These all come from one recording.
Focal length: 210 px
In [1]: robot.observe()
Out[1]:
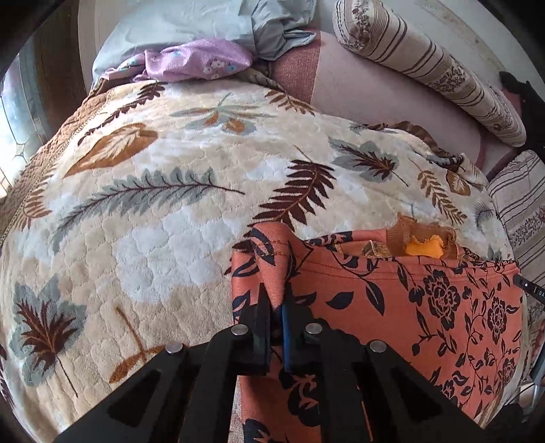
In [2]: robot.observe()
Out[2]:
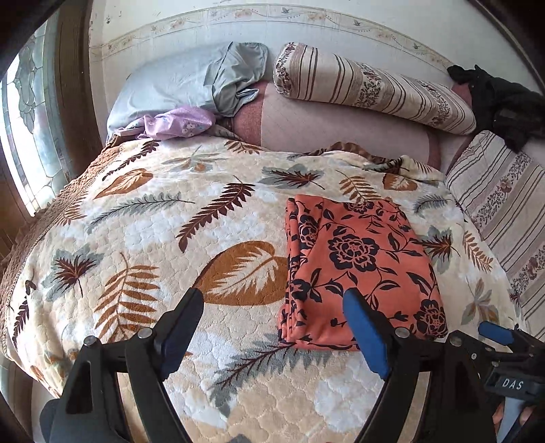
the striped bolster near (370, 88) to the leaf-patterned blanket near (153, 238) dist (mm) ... 639
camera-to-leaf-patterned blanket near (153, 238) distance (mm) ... 315
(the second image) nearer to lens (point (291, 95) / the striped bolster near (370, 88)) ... striped bolster near (370, 88)
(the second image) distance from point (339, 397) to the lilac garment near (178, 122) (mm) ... 699
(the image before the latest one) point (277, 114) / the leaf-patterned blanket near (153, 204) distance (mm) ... 276
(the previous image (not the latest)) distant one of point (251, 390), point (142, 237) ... point (142, 237)
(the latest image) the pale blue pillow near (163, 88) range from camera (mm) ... 547
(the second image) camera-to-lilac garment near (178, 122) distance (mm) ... 504
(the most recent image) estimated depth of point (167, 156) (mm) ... 521
